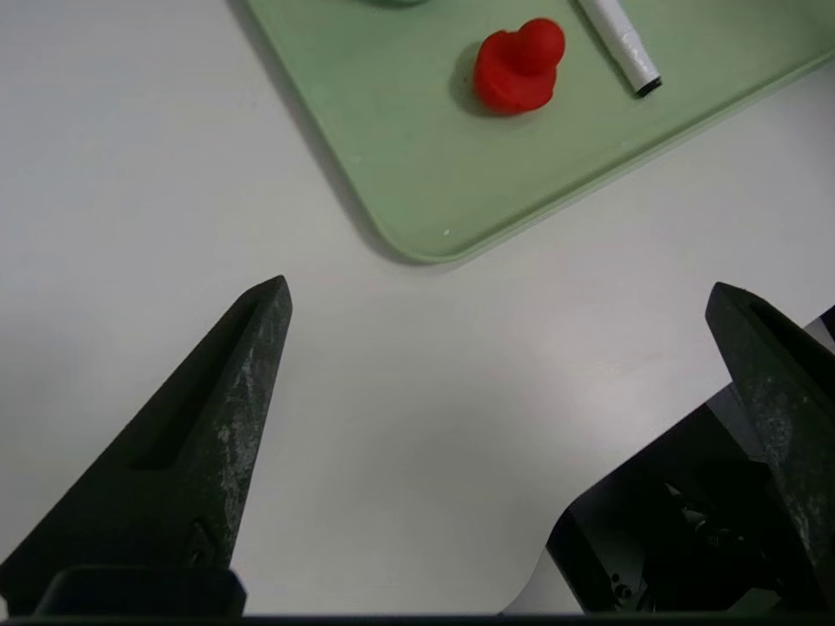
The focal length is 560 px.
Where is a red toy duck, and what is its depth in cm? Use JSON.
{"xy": [517, 66], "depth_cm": 28.6}
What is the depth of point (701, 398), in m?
0.33
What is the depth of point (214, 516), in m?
0.08
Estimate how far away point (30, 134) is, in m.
0.25
